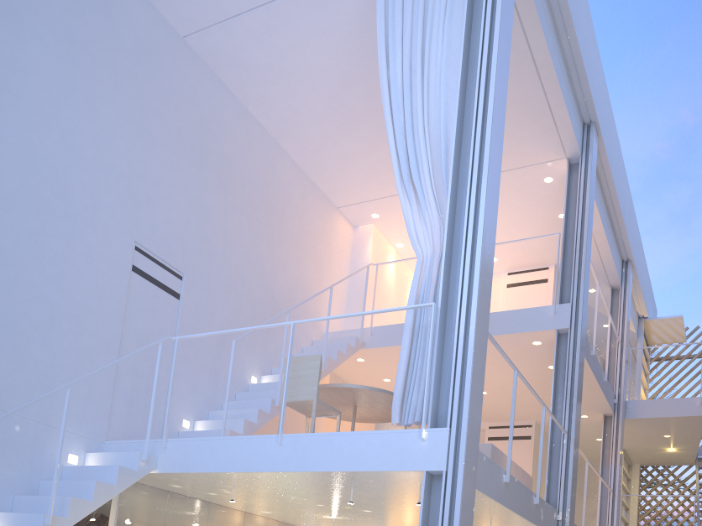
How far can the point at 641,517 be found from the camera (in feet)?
23.5

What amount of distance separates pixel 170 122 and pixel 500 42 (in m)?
1.91

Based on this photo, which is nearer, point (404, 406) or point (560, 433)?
point (404, 406)

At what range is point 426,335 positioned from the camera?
9.53ft

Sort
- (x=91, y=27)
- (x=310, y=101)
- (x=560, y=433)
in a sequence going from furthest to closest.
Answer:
(x=310, y=101), (x=560, y=433), (x=91, y=27)

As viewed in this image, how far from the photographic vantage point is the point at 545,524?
3.66m

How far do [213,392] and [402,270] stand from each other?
8.75ft

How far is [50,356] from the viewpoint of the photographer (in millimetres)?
3247

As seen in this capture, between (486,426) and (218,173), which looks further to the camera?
(486,426)

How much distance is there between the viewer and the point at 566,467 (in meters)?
4.07

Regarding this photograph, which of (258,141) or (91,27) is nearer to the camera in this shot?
(91,27)

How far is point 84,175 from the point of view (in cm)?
369

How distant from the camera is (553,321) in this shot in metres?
4.55

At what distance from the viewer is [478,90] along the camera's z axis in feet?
10.4

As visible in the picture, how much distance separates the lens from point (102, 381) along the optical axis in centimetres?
347

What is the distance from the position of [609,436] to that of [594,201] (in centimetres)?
194

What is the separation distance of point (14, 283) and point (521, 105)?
305 cm

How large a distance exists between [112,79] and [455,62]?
5.64 ft

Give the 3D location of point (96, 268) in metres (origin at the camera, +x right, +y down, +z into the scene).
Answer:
(-1.24, 0.04, 3.61)

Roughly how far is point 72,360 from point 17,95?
3.68 feet

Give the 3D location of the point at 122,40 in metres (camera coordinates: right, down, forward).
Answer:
(-1.15, -1.03, 4.12)

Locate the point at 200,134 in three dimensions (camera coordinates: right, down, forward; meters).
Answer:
(-0.87, -0.68, 4.54)

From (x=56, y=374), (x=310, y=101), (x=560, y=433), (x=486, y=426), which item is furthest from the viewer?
(x=486, y=426)
